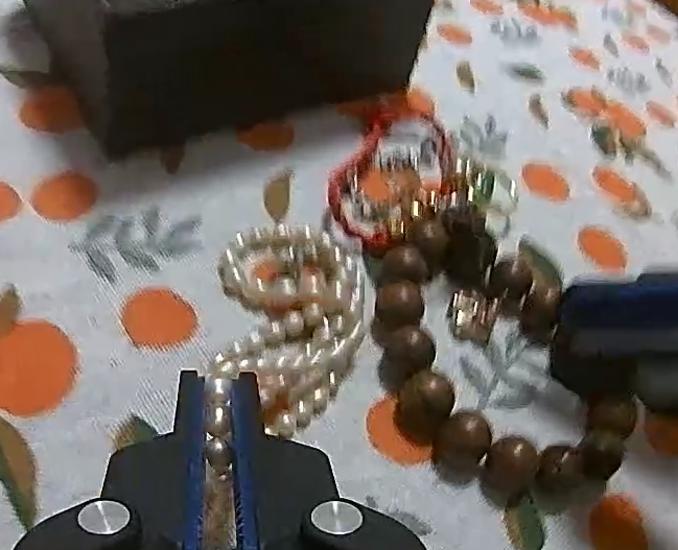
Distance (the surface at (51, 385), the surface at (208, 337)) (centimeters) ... 4.2
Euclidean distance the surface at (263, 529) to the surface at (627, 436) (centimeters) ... 12.5
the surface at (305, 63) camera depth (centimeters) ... 21.0
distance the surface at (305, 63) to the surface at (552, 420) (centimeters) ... 13.8
